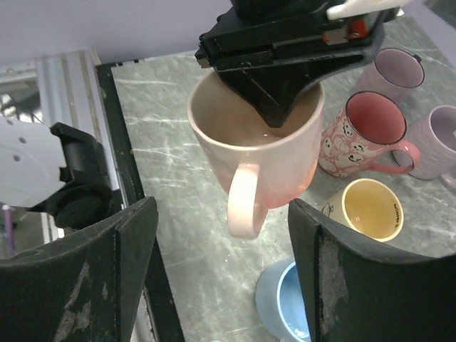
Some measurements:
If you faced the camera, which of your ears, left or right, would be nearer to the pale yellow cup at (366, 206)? left
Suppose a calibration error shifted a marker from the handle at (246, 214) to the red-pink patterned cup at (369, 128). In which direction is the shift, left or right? right
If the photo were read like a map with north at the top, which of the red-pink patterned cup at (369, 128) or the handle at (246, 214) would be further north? the red-pink patterned cup
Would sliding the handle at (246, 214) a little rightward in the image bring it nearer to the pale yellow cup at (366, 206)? yes
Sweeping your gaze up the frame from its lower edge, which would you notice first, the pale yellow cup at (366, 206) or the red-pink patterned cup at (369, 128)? the pale yellow cup
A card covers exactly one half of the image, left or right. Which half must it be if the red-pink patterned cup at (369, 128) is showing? left
